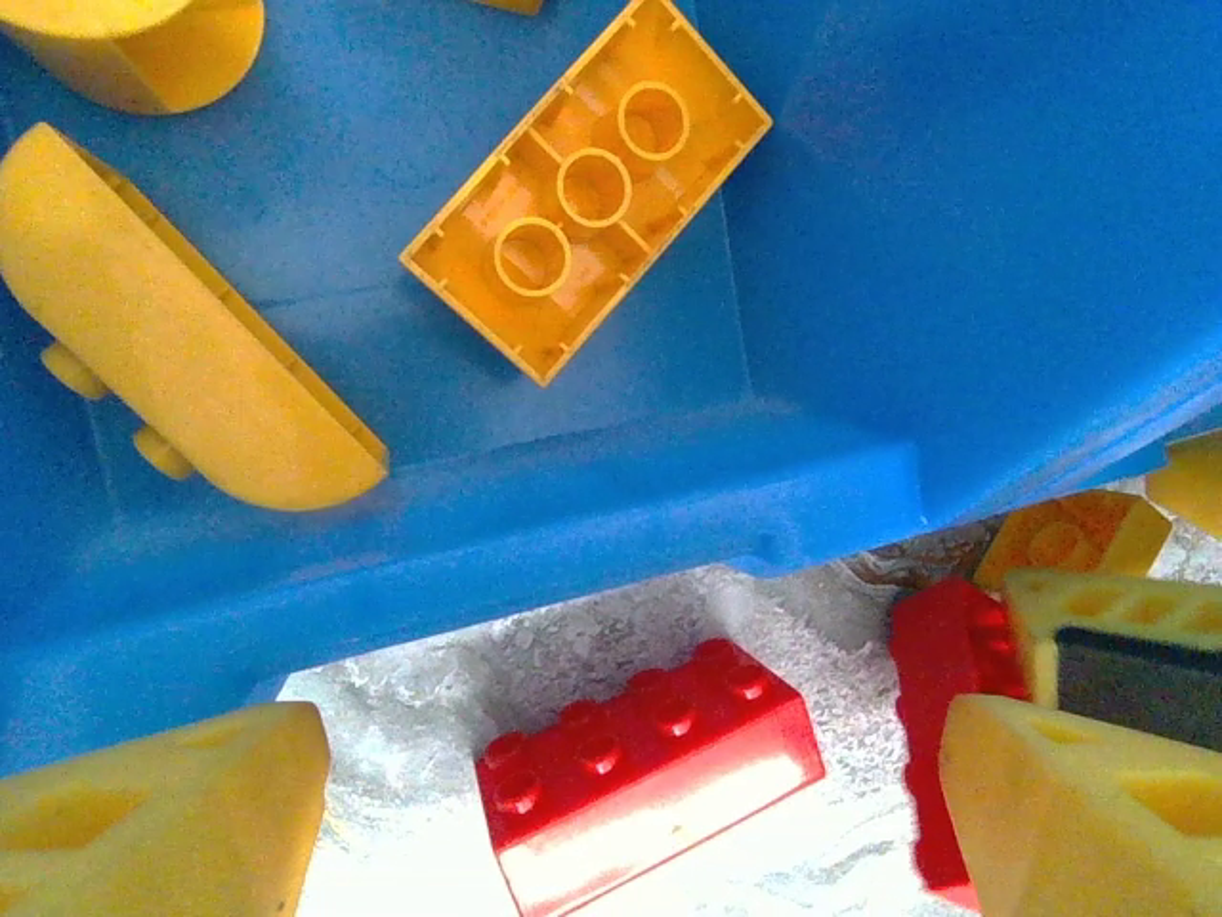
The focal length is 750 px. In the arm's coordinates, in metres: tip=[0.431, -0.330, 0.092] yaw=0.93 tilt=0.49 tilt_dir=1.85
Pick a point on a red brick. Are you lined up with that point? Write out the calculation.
Red brick: pixel (650, 765)
Spot straight below the gripper: (530, 606)
Error right in the picture ≈ 0.017 m
Error up in the picture ≈ -0.025 m
Picture right, in the arm's axes = (cos(yaw), sin(yaw)) = (cos(0.93), sin(0.93)) = (0.598, 0.802)
Picture up, in the arm's axes = (-sin(yaw), cos(yaw)) = (-0.802, 0.598)
Move = error right × picture right + error up × picture up = 0.017 × (0.598, 0.802) + (-0.025) × (-0.802, 0.598) = (0.030, -0.001) m
Target = tip + move = (0.431, -0.330) + (0.030, -0.001) = (0.461, -0.331) m
Length of the move = √(0.030² + (-0.001)²) = 0.030 m
Lined up (within 0.02 m)? 0.030 ≥ 0.02, so no
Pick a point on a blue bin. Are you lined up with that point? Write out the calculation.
Blue bin: pixel (631, 516)
Spot straight below the gripper: (530, 606)
Error right in the picture ≈ 0.004 m
Error up in the picture ≈ 0.026 m
Picture right, in the arm's axes = (cos(yaw), sin(yaw)) = (cos(0.93), sin(0.93)) = (0.598, 0.802)
Picture up, in the arm's axes = (-sin(yaw), cos(yaw)) = (-0.802, 0.598)
Move = error right × picture right + error up × picture up = 0.004 × (0.598, 0.802) + 0.026 × (-0.802, 0.598) = (-0.018, 0.019) m
Target = tip + move = (0.431, -0.330) + (-0.018, 0.019) = (0.413, -0.311) m
Length of the move = √((-0.018)² + 0.019²) = 0.026 m
Lined up (within 0.02 m)? 0.026 ≥ 0.02, so no
